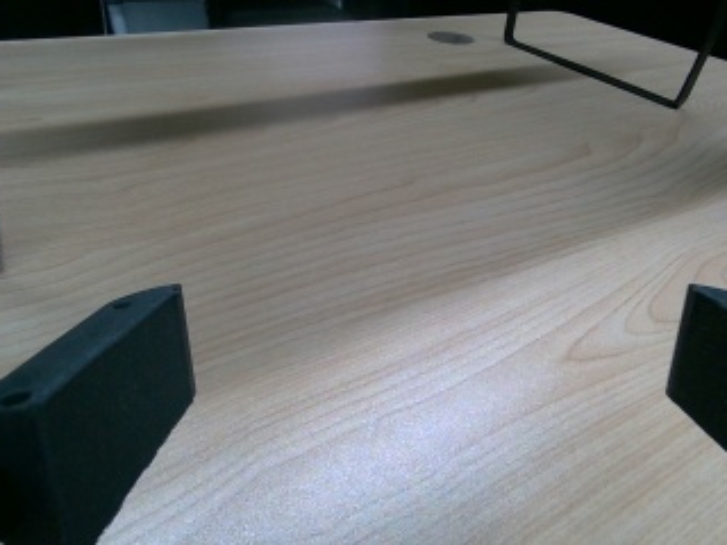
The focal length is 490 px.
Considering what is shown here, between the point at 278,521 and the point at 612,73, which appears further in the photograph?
the point at 612,73

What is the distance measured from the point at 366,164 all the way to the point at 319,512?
155mm

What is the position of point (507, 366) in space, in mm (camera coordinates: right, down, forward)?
(37, 24, 125)

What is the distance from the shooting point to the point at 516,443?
0.107 m

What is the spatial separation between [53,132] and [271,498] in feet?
0.685

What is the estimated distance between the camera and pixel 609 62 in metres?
0.408

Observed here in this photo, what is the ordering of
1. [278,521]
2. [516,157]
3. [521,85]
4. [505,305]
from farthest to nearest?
[521,85] > [516,157] > [505,305] > [278,521]

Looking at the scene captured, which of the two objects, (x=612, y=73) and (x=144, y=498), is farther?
(x=612, y=73)

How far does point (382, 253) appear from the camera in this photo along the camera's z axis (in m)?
0.163

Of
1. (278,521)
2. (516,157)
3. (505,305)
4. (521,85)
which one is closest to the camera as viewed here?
(278,521)

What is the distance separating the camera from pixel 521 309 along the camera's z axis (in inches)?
5.66

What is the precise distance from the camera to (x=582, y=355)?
0.130 meters

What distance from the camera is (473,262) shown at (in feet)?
0.533

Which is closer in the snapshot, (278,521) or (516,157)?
(278,521)

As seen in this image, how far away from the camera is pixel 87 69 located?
305 mm

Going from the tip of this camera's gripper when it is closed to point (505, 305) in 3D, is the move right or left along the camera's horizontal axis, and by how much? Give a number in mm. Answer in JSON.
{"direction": "right", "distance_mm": 29}

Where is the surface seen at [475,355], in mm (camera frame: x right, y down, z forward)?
(29, 22, 128)

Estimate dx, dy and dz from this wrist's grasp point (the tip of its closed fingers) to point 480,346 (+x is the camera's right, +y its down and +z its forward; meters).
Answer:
(0.018, 0.012, 0.018)

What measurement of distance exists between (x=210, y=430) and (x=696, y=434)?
110 millimetres

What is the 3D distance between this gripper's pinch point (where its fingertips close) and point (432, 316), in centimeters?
2.7

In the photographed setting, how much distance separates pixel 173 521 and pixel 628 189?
21.2 cm

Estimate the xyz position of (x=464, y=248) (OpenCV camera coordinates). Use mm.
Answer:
(35, -8, 169)

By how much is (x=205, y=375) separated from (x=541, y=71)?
1.156 feet

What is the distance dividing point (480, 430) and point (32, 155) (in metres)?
0.206

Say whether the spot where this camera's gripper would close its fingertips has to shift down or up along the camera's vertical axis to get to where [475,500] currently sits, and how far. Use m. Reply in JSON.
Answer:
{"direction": "down", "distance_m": 0.037}

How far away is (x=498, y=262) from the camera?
6.42 inches

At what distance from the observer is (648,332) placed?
0.139m
